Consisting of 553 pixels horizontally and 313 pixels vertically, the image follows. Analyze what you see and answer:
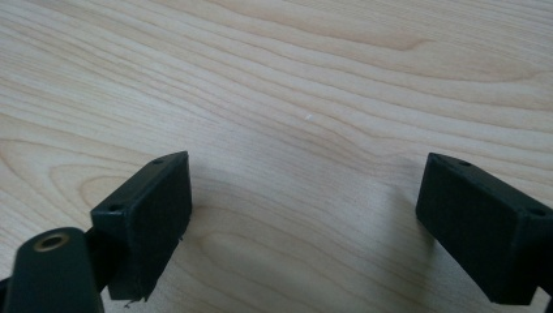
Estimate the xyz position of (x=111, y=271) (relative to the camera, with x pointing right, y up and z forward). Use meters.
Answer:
(-0.036, -0.025, 0.061)

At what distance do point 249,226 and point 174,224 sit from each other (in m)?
0.029

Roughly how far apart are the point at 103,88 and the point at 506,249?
154 mm

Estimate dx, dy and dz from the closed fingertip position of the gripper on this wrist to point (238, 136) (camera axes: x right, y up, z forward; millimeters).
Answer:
(-24, 15, 4)

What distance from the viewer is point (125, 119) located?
4.75 inches

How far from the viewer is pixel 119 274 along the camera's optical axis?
0.206 ft

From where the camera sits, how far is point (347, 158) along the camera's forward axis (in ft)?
0.367

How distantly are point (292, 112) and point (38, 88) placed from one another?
0.117 m

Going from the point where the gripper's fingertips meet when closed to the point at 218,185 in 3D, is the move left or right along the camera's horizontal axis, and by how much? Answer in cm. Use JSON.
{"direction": "left", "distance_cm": 3.1}

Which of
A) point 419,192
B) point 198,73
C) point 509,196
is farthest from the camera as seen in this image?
point 198,73

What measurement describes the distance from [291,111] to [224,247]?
0.201ft

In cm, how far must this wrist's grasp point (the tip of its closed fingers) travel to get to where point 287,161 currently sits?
0.6

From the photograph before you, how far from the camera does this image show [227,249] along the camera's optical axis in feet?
0.316

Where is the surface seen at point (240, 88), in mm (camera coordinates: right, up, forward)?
(-16, 31, 128)

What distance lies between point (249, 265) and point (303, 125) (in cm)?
5.8

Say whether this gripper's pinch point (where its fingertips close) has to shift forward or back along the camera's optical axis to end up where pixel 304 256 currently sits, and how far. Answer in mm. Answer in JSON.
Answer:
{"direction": "back", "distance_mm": 17}

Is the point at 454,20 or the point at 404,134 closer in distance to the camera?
the point at 404,134

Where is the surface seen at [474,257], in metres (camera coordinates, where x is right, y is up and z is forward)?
(0.049, -0.025, 0.069)

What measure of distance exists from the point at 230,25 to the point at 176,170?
0.325 feet

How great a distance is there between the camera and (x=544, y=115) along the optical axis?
121 mm

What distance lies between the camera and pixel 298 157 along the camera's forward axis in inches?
4.42

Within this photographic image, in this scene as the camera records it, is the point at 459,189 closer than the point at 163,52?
Yes

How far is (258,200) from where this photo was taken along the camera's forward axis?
104mm

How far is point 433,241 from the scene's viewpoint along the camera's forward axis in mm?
97

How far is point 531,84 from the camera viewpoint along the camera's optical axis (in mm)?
129

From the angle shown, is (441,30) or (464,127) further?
(441,30)

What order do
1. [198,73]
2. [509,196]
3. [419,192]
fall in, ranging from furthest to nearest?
[198,73]
[419,192]
[509,196]
